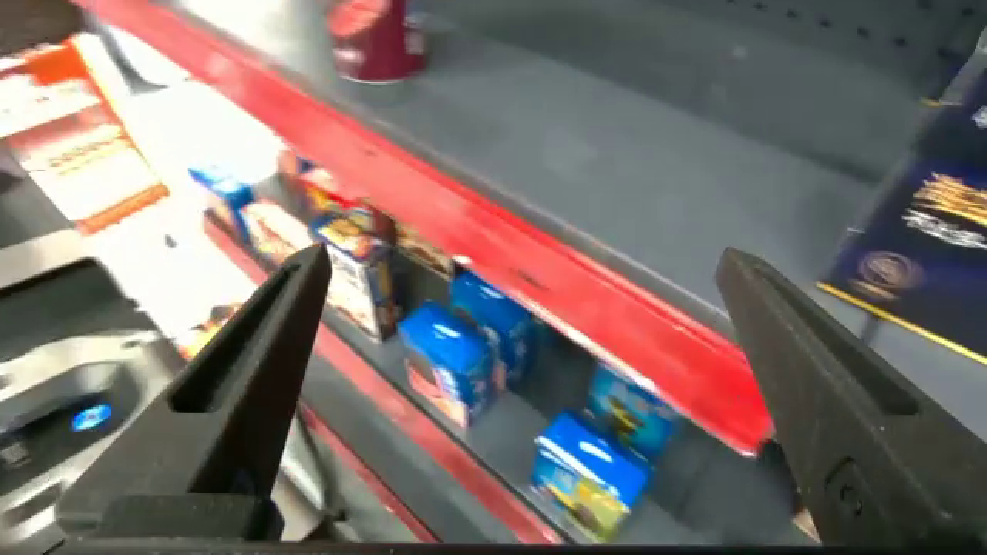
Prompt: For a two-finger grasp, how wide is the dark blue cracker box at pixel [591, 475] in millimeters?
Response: About 99 mm.

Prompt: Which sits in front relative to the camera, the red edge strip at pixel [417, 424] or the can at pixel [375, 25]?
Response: The can.

